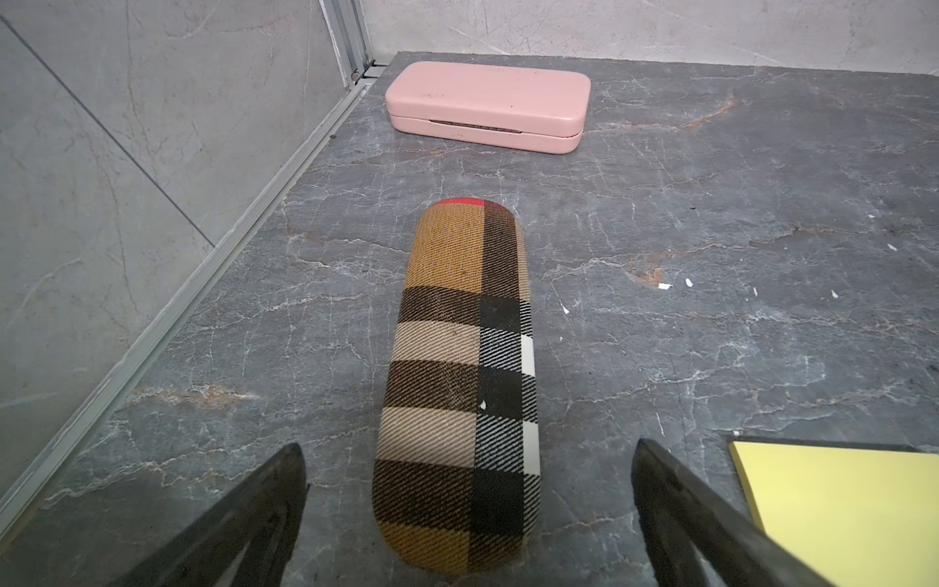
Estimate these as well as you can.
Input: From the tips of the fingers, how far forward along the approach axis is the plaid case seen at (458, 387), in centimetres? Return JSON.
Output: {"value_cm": 2.9}
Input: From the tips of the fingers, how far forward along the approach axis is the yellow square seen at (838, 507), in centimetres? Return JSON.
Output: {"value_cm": 0.9}
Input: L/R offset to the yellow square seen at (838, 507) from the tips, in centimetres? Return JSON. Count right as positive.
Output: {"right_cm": 13.4}
